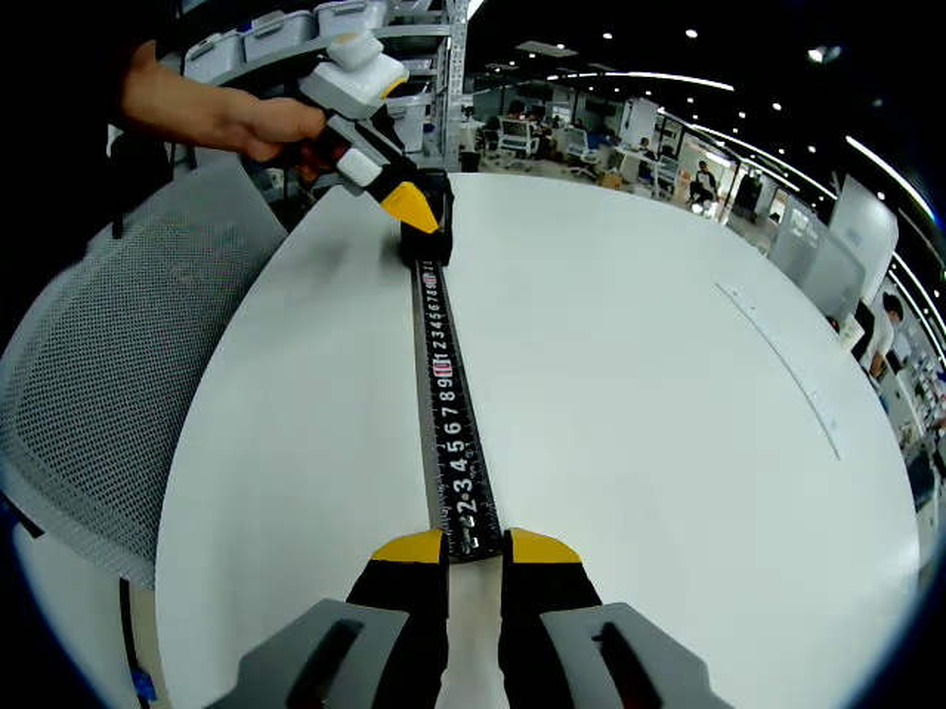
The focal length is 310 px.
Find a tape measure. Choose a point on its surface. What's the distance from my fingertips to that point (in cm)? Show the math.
Where the fingertips would meet: at (486, 519), depth ~ 12.5 cm
Tape measure: at (454, 458), depth ~ 13.7 cm
Forward = object depth - fingertip depth = 13.7 - 12.5 = 1.2 cm
Right of the fingertips ~ -1.4 cm
Down from the fingertips ~ -2.5 cm
Straight-line distance = sqrt(forward**2 + right**2 + down**2) = sqrt(1.2**2 + (-1.4)**2 + (-2.5)**2) = 3.1 cm
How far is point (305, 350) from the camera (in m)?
0.19
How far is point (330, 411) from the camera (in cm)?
16.0
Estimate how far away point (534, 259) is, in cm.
28.5
